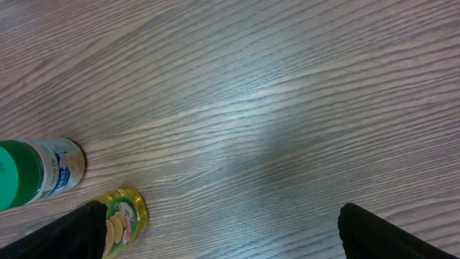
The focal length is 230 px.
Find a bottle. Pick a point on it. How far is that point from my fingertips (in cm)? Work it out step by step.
Where the fingertips would meet: at (227, 214), depth ≈ 9.5 cm
Bottle: at (42, 162), depth ≈ 22.9 cm
Forward = object depth − fingertip depth = 22.9 − 9.5 = 13.4 cm
Right of the fingertips ≈ -18.4 cm
Down from the fingertips ≈ -0.1 cm
Distance = √(forward² + right² + down²) = √(13.4² + (-18.4)² + (-0.1)²) = 22.8 cm
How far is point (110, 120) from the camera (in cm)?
28.4
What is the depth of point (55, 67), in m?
0.294
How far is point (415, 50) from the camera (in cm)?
23.7
